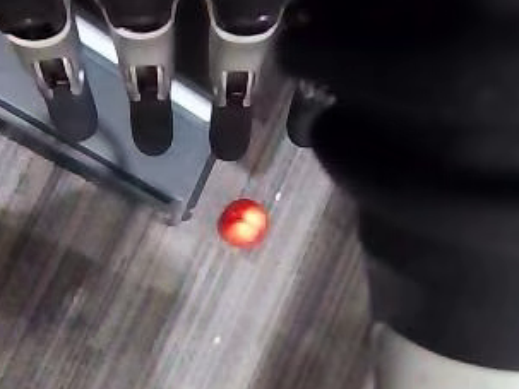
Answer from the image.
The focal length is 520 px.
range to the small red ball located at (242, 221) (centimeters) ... 61.1
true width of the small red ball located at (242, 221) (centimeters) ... 5.9
